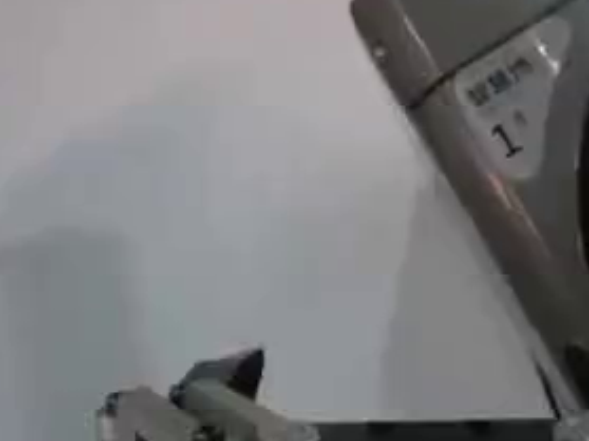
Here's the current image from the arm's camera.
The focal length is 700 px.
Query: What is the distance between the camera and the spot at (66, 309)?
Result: 160 cm
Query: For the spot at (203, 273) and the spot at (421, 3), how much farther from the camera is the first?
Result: 87 cm
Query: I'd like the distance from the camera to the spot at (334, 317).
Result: 145 cm
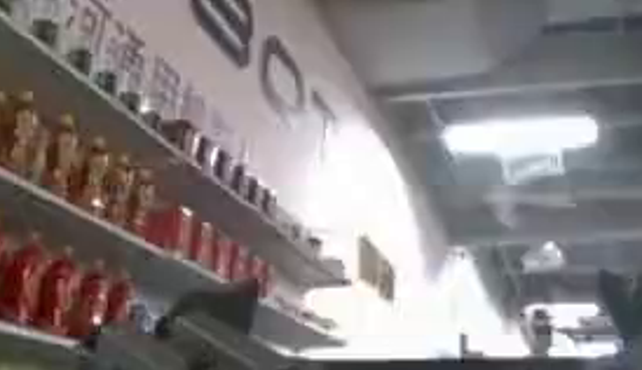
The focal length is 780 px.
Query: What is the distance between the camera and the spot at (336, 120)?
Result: 527 cm
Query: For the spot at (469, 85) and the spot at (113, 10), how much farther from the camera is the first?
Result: 308 cm
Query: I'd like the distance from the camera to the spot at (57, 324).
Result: 206 cm
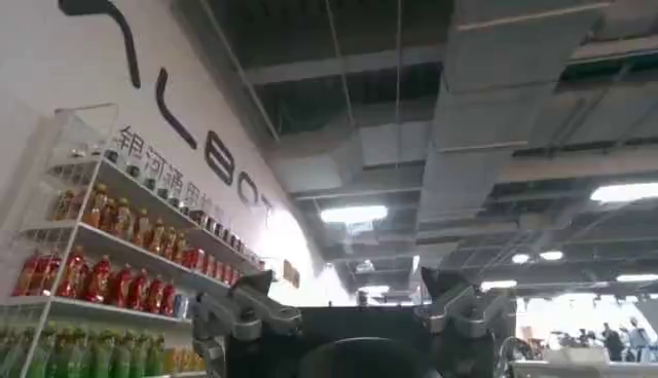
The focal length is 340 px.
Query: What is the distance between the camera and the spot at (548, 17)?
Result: 260 cm
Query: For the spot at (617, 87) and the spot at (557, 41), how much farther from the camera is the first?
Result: 97 cm
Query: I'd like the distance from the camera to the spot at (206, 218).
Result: 271 cm
